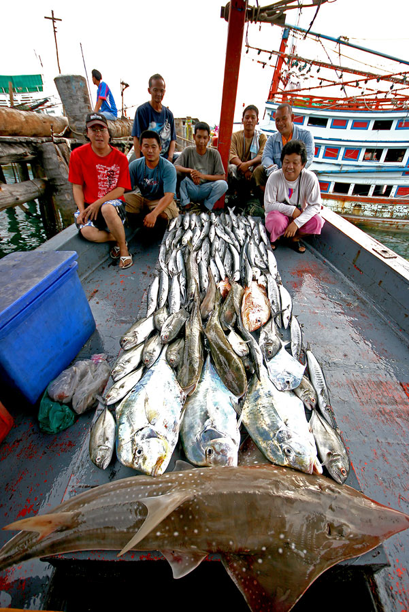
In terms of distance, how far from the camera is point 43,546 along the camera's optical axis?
1141 millimetres

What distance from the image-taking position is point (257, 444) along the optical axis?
5.21 ft

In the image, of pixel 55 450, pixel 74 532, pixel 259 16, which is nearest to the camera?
pixel 74 532

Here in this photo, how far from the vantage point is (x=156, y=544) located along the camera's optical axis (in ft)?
3.70

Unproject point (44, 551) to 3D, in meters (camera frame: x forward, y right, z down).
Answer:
(1.14, -0.69, 1.06)

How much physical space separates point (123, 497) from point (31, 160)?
11.1 m

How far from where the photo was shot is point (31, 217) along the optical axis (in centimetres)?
1225

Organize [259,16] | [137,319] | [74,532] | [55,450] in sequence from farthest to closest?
[259,16] → [137,319] → [55,450] → [74,532]

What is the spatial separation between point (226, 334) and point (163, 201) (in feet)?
9.40

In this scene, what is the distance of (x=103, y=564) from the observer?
3.94 feet

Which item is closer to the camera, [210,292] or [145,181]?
[210,292]

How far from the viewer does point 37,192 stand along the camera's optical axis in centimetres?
844

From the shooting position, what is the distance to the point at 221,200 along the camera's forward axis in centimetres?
574

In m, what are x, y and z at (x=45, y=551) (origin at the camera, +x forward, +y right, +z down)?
(1.14, -0.69, 1.06)

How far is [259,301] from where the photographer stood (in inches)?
115

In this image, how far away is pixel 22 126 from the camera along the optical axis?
27.0ft

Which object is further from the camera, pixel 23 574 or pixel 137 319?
pixel 137 319

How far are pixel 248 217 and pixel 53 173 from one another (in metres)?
7.60

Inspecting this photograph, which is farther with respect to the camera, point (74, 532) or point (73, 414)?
point (73, 414)

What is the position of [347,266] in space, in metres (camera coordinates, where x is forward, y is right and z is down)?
(3.90, 2.12, -0.58)

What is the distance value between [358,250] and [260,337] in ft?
7.57

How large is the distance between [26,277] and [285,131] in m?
4.87

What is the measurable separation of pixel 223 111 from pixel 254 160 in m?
1.40
